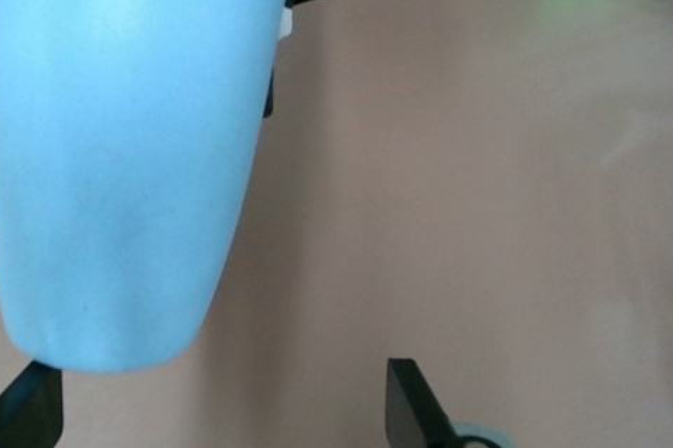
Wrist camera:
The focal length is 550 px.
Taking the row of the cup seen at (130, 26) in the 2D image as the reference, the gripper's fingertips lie below it.
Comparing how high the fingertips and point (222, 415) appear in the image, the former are higher.
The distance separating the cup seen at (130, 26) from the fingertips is 4.0 inches.
